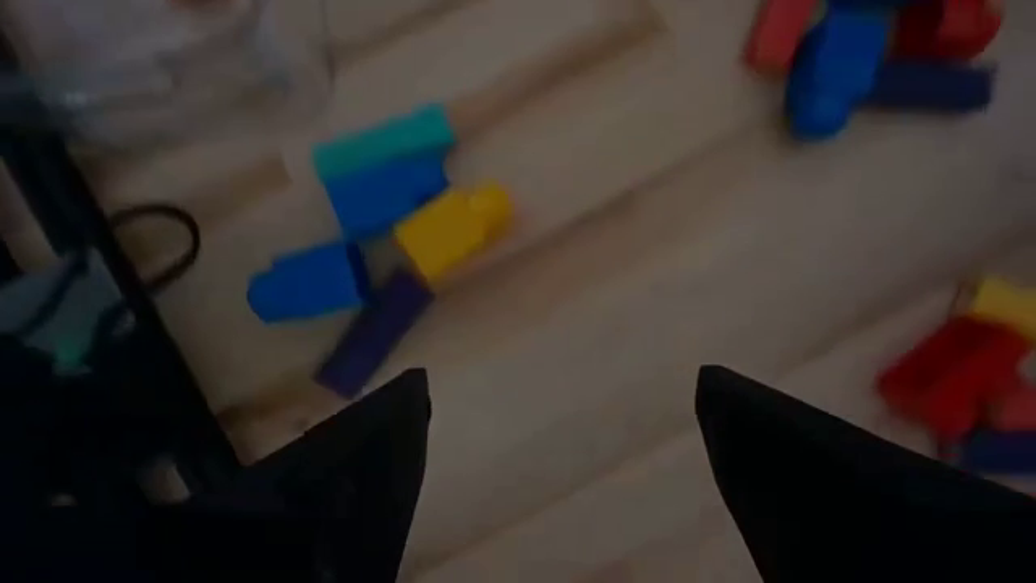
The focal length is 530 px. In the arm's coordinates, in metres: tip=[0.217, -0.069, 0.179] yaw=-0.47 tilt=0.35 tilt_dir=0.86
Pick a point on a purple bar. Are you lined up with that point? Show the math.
Purple bar: pixel (369, 334)
Spot straight below the gripper: (512, 326)
Gap right in the image ≈ -0.078 m
Gap up in the image ≈ -0.004 m
Image right, in the arm's axes = (cos(yaw), sin(yaw)) = (cos(-0.47), sin(-0.47)) = (0.892, -0.453)
Image up, in the arm's axes = (-sin(yaw), cos(yaw)) = (0.453, 0.892)
Move = gap right × image right + gap up × image up = -0.078 × (0.892, -0.453) + (-0.004) × (0.453, 0.892) = (-0.071, 0.032) m
Target = tip + move = (0.217, -0.069) + (-0.071, 0.032) = (0.146, -0.037) m
Length of the move = √((-0.071)² + 0.032²) = 0.078 m
Lined up (within 0.02 m)? 0.078 ≥ 0.02, so no
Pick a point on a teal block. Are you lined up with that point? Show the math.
Teal block: pixel (381, 143)
Spot straight below the gripper: (512, 326)
Gap right in the image ≈ -0.068 m
Gap up in the image ≈ 0.097 m
Image right, in the arm's axes = (cos(yaw), sin(yaw)) = (cos(-0.47), sin(-0.47)) = (0.892, -0.453)
Image up, in the arm's axes = (-sin(yaw), cos(yaw)) = (0.453, 0.892)
Move = gap right × image right + gap up × image up = -0.068 × (0.892, -0.453) + 0.097 × (0.453, 0.892) = (-0.017, 0.117) m
Target = tip + move = (0.217, -0.069) + (-0.017, 0.117) = (0.200, 0.048) m
Length of the move = √((-0.017)² + 0.117²) = 0.118 m
Lined up (within 0.02 m)? 0.118 ≥ 0.02, so no
